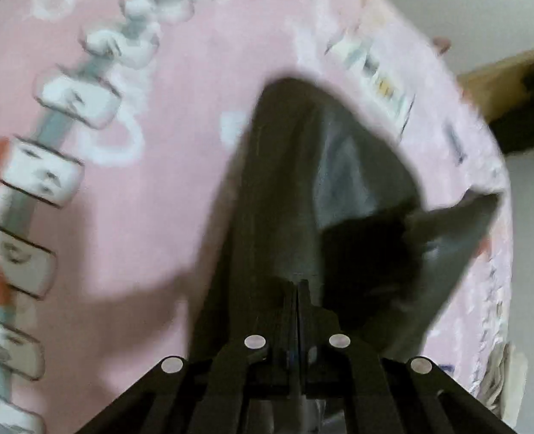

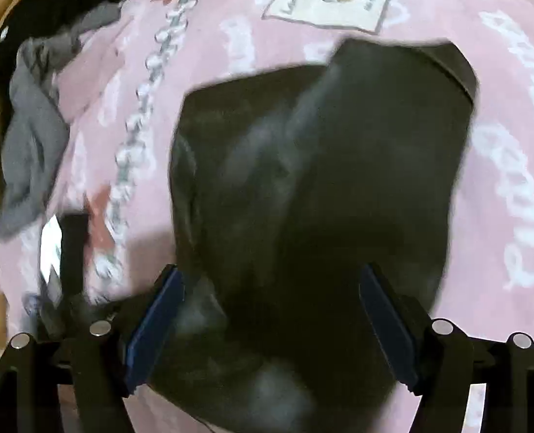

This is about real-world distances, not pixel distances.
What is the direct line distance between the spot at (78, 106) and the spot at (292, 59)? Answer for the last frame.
0.467 meters
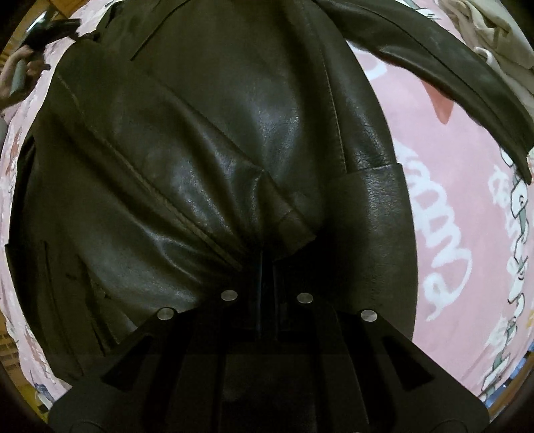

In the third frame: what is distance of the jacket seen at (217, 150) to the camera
0.122 meters
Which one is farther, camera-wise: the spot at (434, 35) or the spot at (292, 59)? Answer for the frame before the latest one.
the spot at (292, 59)
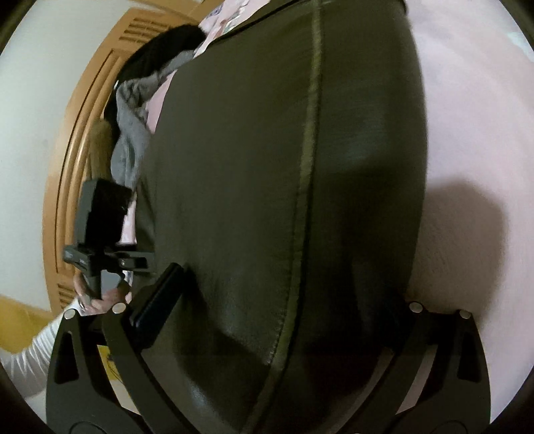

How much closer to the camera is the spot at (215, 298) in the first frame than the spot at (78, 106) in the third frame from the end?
0.376 meters
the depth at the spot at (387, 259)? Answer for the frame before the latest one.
0.105 meters
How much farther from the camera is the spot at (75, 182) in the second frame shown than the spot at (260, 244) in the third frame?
0.396 meters
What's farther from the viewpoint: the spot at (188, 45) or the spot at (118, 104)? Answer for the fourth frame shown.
the spot at (188, 45)
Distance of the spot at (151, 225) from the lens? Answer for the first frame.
0.135 meters
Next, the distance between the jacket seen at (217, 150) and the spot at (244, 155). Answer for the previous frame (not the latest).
0.017 meters
